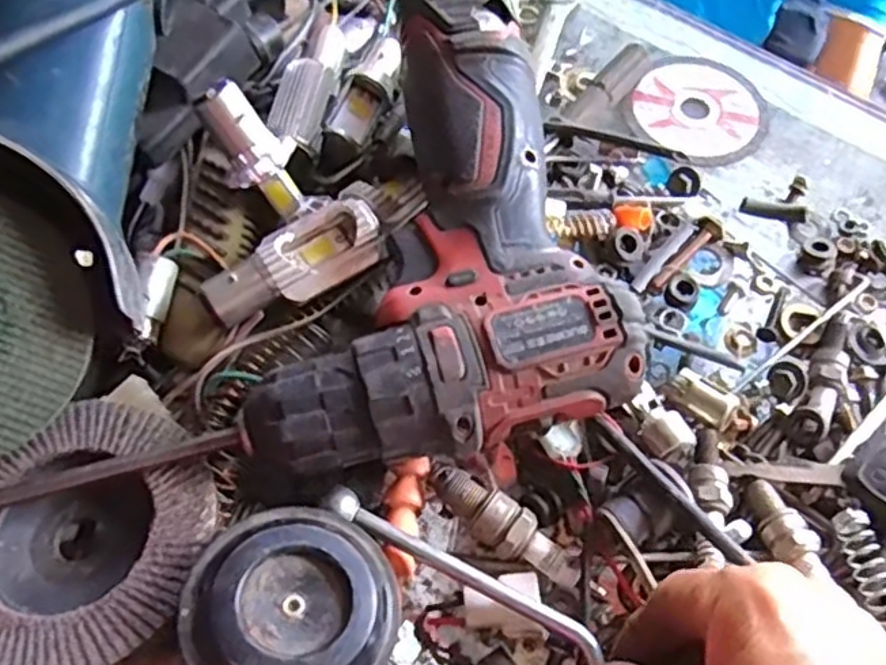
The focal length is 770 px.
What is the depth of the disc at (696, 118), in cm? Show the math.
Opposite edges: (639, 76), (760, 141)
Actual size ≈ 7.3 cm
Size in pixels = √((760 − 639)² + (141 − 76)²) = 137 px
Depth = focal length × actual size / size in pixels = 770 × 7.3 / 137 = 41.0 cm
